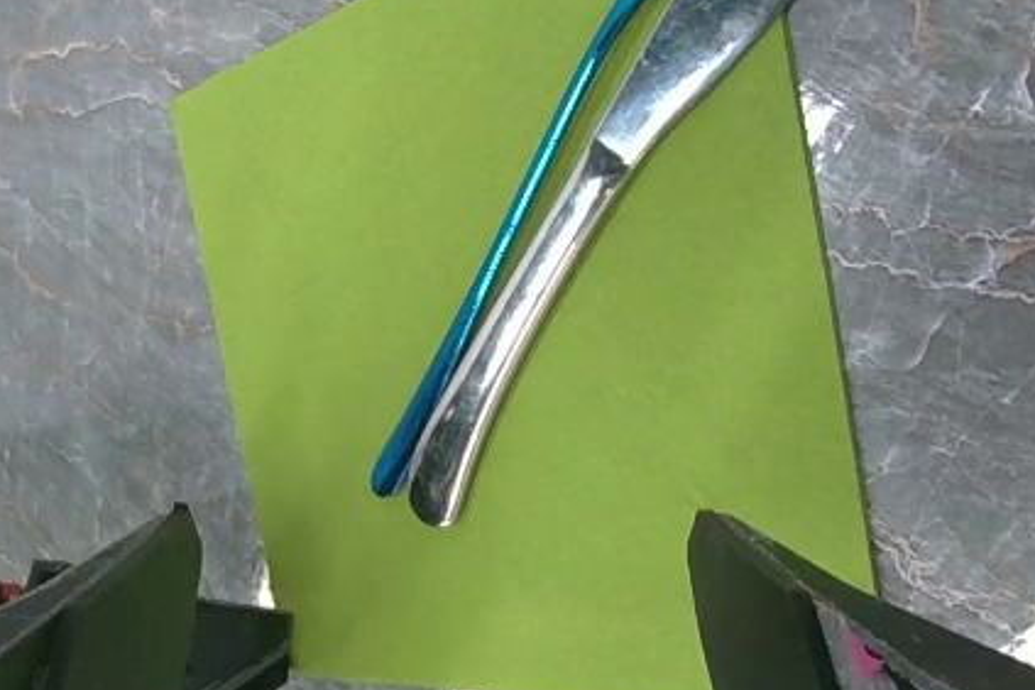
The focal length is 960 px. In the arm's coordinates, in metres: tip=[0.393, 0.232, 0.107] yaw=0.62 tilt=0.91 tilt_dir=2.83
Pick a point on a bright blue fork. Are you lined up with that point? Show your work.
Bright blue fork: at (546, 160)
Going straight down, the gripper lands at: (692, 437)
Gap right in the picture ≈ -0.038 m
Gap up in the picture ≈ 0.064 m
Picture right, in the arm's axes = (cos(yaw), sin(yaw)) = (cos(0.62), sin(0.62)) = (0.814, 0.581)
Picture up, in the arm's axes = (-sin(yaw), cos(yaw)) = (-0.581, 0.814)
Move = gap right · picture right + gap up · picture up = -0.038 · (0.814, 0.581) + 0.064 · (-0.581, 0.814) = (-0.068, 0.030) m
Target = tip + move = (0.393, 0.232) + (-0.068, 0.030) = (0.325, 0.262) m
Length of the move = √((-0.068)² + 0.030²) = 0.074 m
Lined up (within 0.02 m)? 0.074 ≥ 0.02, so no
